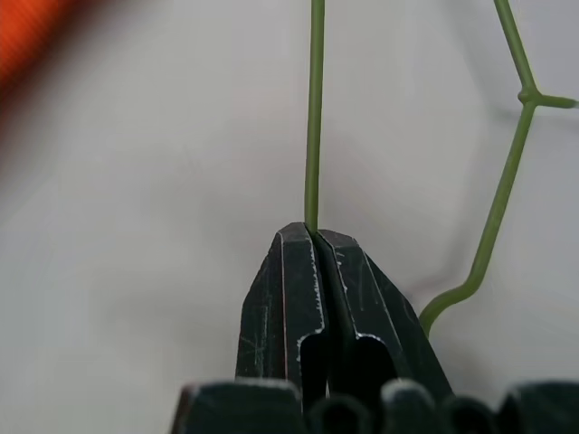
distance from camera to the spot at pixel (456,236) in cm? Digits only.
12.2
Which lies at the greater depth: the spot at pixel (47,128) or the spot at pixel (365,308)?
spot at pixel (47,128)
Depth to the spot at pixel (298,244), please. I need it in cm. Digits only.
7.6
